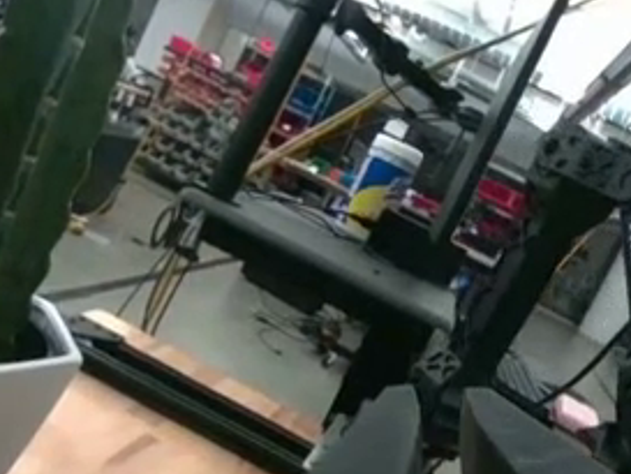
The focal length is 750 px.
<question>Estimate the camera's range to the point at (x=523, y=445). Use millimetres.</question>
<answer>83 mm</answer>
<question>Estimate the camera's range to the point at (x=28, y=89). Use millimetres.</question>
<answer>385 mm</answer>
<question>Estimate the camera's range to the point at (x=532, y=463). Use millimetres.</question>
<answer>78 mm</answer>
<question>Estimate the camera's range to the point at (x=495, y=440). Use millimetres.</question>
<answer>86 mm</answer>
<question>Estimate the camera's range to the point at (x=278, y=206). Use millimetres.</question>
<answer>1489 mm</answer>
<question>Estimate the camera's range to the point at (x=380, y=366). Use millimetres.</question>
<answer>1177 mm</answer>
